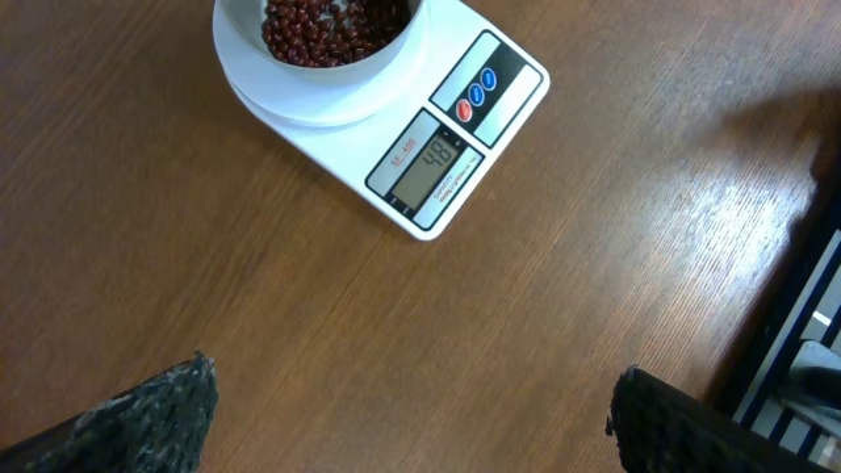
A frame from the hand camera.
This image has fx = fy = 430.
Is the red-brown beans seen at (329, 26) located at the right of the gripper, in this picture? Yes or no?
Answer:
no
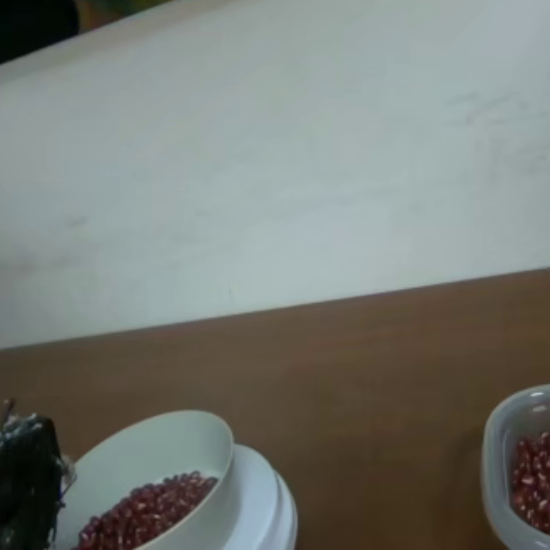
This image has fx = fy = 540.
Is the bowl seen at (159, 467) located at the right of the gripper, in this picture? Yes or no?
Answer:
no
